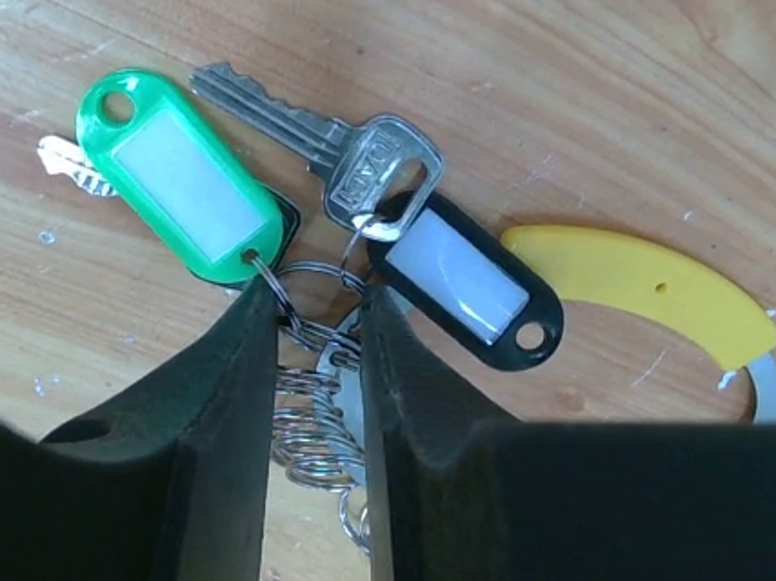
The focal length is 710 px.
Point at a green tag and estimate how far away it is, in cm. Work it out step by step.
Position in the image: (148, 140)
Edge pixels: (97, 82), (246, 253)
Span in pixels = √((246 - 97)² + (253 - 82)²) = 227 px
Real span ≈ 4.4 cm
Depth = focal length × real span / span in pixels = 710 × 4.4 / 227 = 13.8 cm
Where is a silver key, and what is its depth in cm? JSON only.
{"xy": [358, 162], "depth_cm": 14.4}
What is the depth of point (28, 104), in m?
0.13
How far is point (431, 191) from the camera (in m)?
0.15
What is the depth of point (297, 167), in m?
0.14
